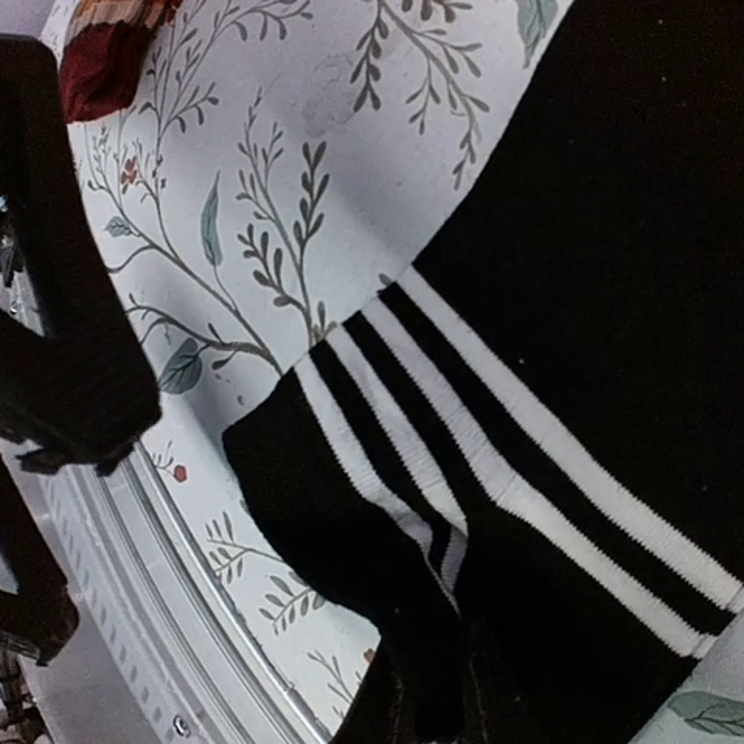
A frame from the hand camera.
hmm, the sock at (653, 347)... left of my hand or right?
A: right
B: left
Answer: A
What's the distance to the sock at (653, 347) from the camera position?
A: 5 centimetres
B: 2 centimetres
C: 3 centimetres
D: 7 centimetres
Answer: D
